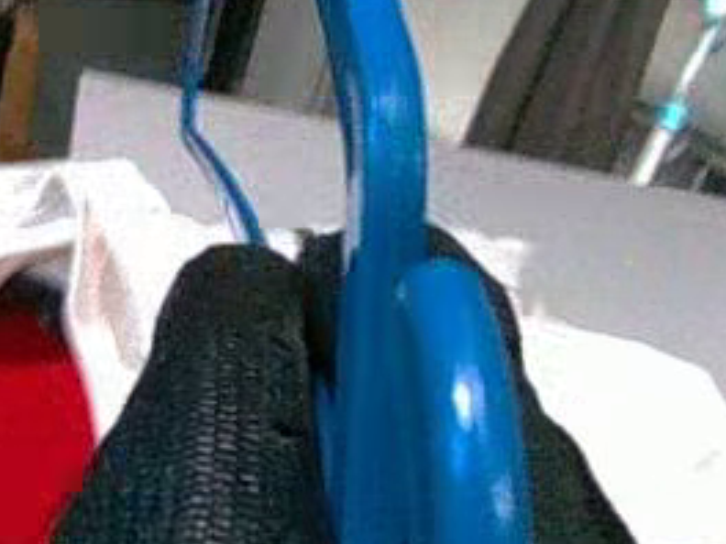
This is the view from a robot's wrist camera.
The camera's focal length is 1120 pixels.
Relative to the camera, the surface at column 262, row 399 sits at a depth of 6.9 centimeters.
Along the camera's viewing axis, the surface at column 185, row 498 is 6.3 centimeters out.
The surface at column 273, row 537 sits 6.2 centimeters from the camera.
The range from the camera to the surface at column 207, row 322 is 7.6 centimeters.
